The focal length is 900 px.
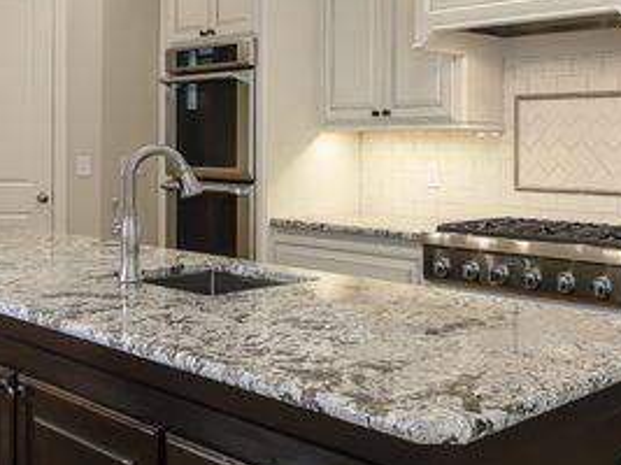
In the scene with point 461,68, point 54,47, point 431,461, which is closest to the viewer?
point 431,461

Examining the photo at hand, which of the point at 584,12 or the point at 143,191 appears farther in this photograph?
the point at 143,191

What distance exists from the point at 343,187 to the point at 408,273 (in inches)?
43.6

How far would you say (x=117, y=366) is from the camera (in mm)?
1764

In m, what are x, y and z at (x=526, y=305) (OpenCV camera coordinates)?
(0.48, 0.16, 1.98)

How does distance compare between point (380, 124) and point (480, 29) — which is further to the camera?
point (380, 124)

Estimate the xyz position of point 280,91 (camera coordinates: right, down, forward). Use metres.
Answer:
(-0.14, -0.68, 4.29)

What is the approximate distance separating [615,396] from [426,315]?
46 cm

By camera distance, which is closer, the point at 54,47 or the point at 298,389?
the point at 298,389

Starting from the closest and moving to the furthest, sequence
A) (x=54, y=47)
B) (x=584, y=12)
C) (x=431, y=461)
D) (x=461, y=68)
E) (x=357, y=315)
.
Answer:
(x=431, y=461), (x=357, y=315), (x=584, y=12), (x=461, y=68), (x=54, y=47)

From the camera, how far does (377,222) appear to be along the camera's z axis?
4046 mm

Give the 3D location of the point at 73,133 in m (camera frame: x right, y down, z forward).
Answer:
(-1.51, -0.64, 5.73)

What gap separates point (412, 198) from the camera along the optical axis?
4.46m

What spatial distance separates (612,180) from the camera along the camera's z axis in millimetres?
3626

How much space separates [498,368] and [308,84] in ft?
10.3

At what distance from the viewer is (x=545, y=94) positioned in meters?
3.83

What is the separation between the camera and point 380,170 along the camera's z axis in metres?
4.63

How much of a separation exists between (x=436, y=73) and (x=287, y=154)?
87cm

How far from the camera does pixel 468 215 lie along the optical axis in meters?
4.19

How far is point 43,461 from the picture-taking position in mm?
1995

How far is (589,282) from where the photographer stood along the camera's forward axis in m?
2.98

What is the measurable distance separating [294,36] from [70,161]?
6.82 ft

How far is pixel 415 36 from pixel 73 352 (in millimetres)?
2289
